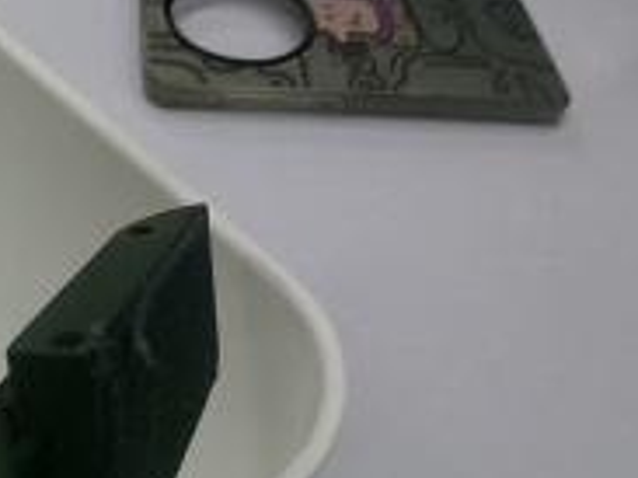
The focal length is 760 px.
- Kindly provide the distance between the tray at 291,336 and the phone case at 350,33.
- approx 20.5 cm
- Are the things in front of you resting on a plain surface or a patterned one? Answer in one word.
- Plain
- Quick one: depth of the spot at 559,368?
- Close to 22.9 cm.
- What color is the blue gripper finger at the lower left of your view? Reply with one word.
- Black
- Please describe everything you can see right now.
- A dark gripper finger reaches in from the lower left, over a white container with a rounded corner. Near the top there is a flat grey-green item with cartoon-style line drawings and a round hole, partly out of frame. Both rest on a pale, plain surface.
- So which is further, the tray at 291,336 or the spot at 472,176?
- The spot at 472,176.
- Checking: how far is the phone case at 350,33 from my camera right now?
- It's 29.3 cm away.
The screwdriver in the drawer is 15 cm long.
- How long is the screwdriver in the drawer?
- The screwdriver in the drawer is 15 cm long.
